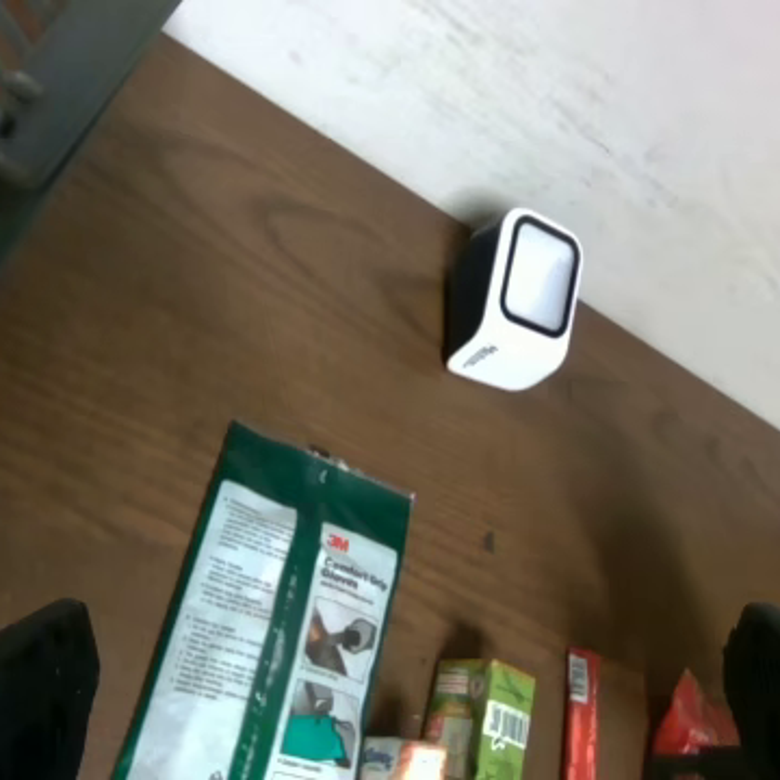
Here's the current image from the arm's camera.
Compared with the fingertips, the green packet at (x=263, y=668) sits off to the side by 0.079 m to the left.
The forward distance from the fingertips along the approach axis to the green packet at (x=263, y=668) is 0.211 m.
